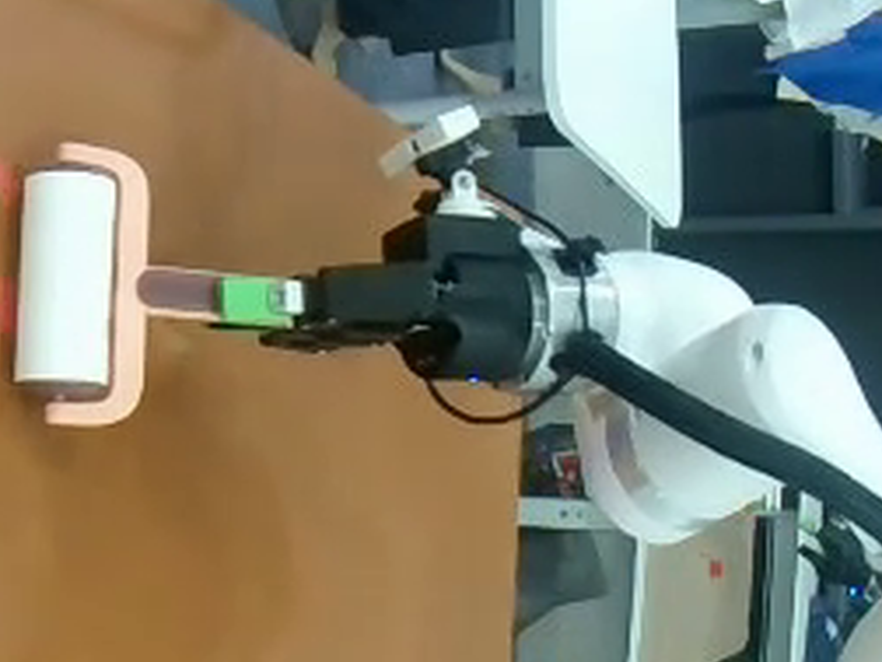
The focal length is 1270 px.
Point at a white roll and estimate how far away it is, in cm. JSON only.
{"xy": [68, 211], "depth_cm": 58.0}
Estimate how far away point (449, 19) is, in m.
2.318
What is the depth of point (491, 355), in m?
0.663
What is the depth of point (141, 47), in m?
0.671
